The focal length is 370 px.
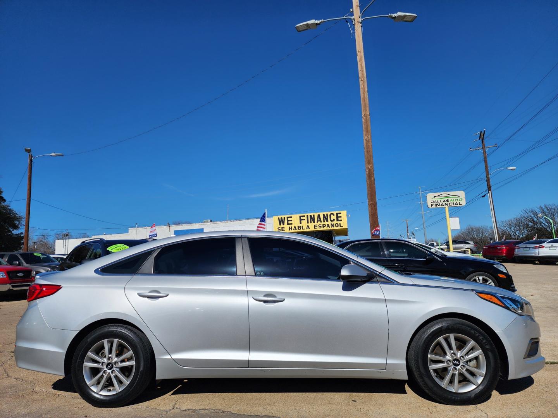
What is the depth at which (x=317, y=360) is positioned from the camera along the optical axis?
3.32 m

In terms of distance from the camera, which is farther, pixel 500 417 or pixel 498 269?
pixel 498 269

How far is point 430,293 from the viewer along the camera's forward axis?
3430mm

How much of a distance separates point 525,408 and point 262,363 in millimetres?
2338

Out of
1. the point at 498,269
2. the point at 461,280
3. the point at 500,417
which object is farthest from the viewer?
the point at 498,269

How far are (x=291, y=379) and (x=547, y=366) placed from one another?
2985mm

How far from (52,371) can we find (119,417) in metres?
0.82

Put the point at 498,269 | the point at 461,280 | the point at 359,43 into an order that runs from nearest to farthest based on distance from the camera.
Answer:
the point at 461,280
the point at 498,269
the point at 359,43

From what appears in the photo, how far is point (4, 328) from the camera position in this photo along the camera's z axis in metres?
7.10

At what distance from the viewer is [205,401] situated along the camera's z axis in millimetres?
3516

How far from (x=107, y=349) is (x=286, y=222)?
103ft

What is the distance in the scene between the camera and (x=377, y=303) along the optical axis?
11.1 ft

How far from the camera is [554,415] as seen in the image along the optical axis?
309 centimetres

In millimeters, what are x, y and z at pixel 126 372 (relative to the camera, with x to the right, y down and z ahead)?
(-1415, 1515, 3416)

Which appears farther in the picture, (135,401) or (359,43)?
(359,43)

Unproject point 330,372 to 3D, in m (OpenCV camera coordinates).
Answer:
(0.47, 1.49, 3.34)

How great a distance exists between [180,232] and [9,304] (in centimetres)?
3143

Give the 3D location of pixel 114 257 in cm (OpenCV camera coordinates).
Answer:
(-169, 50, 379)

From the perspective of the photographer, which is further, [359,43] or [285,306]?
[359,43]

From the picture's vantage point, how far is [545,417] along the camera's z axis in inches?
120

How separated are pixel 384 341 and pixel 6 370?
452 cm

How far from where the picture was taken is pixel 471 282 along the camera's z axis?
148 inches

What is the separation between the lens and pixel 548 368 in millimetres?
4223
